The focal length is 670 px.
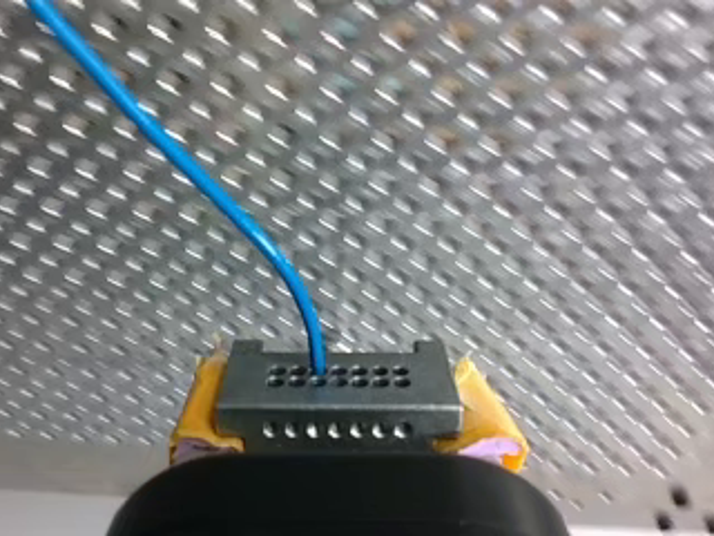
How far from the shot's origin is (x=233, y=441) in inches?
4.53

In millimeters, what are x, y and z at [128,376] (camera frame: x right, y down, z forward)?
(-124, 59, 360)

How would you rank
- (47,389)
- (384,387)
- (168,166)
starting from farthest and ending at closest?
1. (47,389)
2. (168,166)
3. (384,387)

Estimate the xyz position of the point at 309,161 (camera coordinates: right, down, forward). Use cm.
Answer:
(-1.9, -4.2, 26.8)

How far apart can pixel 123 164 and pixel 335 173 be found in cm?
8.6

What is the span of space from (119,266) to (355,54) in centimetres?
14.9

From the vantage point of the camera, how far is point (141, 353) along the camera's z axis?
346 millimetres

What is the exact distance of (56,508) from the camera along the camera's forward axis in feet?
1.514

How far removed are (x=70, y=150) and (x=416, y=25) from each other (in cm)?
14.5

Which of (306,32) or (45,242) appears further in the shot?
(45,242)

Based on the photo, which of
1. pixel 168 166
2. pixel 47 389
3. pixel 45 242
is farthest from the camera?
pixel 47 389

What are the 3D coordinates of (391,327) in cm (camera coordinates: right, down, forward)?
(1.7, 2.9, 32.4)

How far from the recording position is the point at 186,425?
0.117 metres

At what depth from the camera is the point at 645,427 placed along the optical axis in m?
0.365

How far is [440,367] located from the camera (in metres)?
0.123

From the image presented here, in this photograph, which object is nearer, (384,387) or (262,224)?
(384,387)

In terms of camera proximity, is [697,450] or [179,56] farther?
[697,450]

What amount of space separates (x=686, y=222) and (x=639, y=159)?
39mm

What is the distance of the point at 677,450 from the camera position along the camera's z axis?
38.0 cm

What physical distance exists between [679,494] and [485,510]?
0.386 metres

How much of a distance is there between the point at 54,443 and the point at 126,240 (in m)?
0.181

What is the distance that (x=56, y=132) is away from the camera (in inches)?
10.35

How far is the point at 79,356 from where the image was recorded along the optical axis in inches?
13.74
